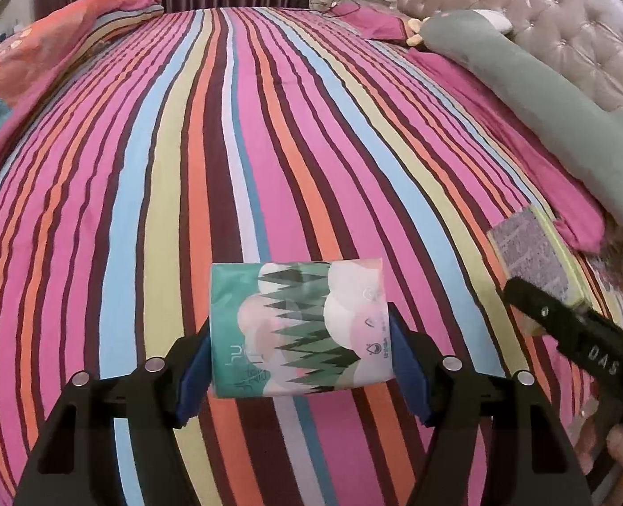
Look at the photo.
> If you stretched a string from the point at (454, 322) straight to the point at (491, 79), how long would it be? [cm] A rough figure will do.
51cm.
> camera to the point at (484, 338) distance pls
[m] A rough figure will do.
0.19m.
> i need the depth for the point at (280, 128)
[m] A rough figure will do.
0.29m.
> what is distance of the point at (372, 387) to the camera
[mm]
163mm.
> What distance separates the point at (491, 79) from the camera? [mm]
383mm.
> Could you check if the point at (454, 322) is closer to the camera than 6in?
No.
